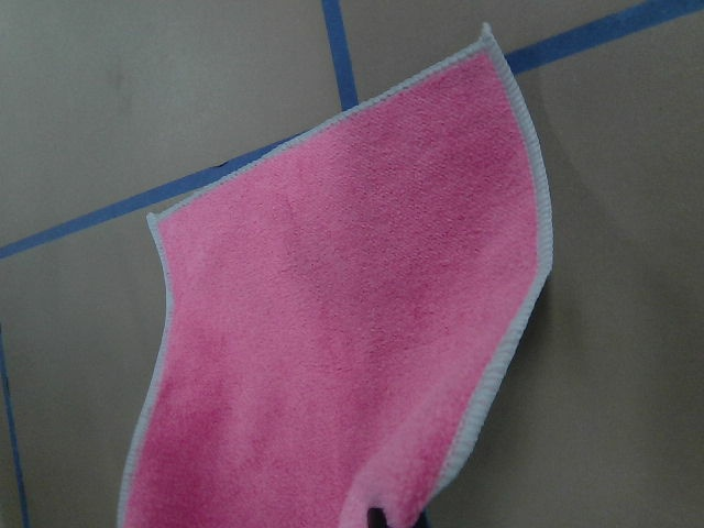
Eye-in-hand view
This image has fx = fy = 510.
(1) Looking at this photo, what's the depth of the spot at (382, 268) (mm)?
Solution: 254
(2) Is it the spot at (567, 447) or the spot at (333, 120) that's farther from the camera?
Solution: spot at (333, 120)
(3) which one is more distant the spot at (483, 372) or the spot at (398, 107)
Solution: spot at (398, 107)
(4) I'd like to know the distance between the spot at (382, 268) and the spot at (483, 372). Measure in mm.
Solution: 80
